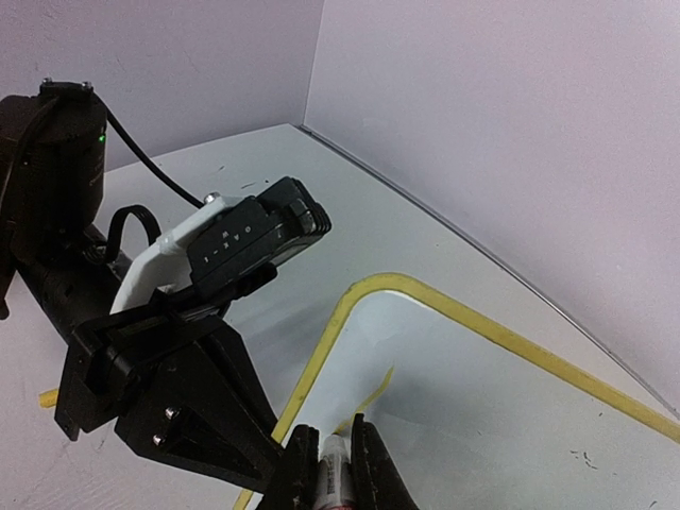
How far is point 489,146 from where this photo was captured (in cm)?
45.9

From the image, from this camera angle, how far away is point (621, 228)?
35.5 cm

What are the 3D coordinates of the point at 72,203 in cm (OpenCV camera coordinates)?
(-12.4, -2.5, 14.3)

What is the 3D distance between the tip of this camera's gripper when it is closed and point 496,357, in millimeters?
58

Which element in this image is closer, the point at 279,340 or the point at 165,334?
the point at 165,334

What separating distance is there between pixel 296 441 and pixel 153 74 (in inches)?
21.72

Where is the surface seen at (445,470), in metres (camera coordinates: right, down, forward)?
(0.044, 0.082, 0.120)

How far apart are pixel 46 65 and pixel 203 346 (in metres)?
0.461

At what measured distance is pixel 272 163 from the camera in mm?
555

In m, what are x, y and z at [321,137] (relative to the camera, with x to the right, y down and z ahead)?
(-0.021, -0.234, 0.696)

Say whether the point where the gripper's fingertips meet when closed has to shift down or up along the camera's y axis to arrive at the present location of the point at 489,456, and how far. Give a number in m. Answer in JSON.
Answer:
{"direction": "down", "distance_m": 0.023}

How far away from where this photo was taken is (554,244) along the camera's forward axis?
0.437m

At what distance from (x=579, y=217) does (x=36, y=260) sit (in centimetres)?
53.6

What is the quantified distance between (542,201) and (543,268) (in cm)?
9.7

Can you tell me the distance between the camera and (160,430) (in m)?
0.135

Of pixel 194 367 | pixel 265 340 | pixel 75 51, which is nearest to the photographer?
pixel 194 367

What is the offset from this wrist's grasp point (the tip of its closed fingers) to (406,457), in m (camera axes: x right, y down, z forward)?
(0.027, 0.027, 0.031)

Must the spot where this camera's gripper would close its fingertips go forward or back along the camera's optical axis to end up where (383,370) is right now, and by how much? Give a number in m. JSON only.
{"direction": "forward", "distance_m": 0.032}

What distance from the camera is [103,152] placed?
0.151m

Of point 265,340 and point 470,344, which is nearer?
point 470,344

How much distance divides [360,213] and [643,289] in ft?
1.316

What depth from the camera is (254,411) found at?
15.0 centimetres

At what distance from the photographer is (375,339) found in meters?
0.126

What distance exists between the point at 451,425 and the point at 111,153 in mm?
566

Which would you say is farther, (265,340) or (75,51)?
(75,51)

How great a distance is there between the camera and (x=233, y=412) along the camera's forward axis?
5.43 inches

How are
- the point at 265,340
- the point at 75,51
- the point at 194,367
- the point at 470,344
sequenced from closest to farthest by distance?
the point at 470,344 → the point at 194,367 → the point at 265,340 → the point at 75,51
